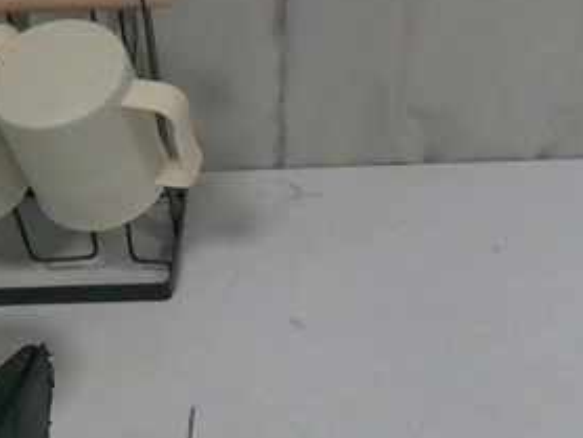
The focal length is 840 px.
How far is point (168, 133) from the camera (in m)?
0.475
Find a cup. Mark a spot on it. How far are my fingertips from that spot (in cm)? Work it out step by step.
Where the fingertips would meet: at (355, 350), depth ≈ 10.0 cm
Cup: at (72, 110), depth ≈ 41.1 cm
Ahead = object depth − fingertip depth = 41.1 − 10.0 = 31.1 cm
Right of the fingertips ≈ -11.5 cm
Down from the fingertips ≈ -4.9 cm
Total distance = √(ahead² + right² + down²) = √(31.1² + (-11.5)² + (-4.9)²) = 33.5 cm
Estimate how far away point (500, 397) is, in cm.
44.4
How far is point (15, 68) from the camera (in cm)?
42.5
